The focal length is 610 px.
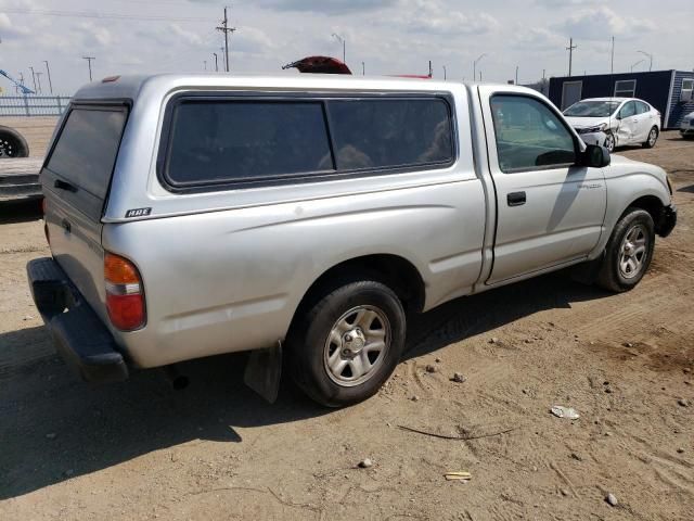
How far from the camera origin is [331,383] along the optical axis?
3568 mm

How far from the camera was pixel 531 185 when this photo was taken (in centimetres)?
436

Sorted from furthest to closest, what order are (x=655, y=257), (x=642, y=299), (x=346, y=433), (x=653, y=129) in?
(x=653, y=129) → (x=655, y=257) → (x=642, y=299) → (x=346, y=433)

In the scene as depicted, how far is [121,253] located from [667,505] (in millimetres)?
2783

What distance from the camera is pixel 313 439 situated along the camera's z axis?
344 centimetres

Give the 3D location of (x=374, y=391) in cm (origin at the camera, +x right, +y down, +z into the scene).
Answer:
(17, 82, 382)

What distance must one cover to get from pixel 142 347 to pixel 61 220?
118cm

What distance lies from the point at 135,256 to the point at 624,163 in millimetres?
4249

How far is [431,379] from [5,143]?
31.1ft

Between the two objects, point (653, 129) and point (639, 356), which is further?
point (653, 129)

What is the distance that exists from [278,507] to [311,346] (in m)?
0.86

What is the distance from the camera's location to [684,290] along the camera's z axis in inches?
226

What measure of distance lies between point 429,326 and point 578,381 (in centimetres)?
127

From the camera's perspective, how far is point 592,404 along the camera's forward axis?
148 inches

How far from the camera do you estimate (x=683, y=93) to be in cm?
2539

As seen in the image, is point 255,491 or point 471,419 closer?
point 255,491

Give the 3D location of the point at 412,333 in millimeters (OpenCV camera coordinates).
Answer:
(518, 578, 4812)

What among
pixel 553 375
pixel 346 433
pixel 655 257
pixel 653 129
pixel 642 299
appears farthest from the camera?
pixel 653 129

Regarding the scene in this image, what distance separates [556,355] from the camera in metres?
4.43

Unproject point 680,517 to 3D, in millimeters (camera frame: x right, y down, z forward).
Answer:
(1536, 1181, 2809)

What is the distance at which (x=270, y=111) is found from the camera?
322 centimetres

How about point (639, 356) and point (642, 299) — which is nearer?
point (639, 356)

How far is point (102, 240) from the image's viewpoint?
2762 mm
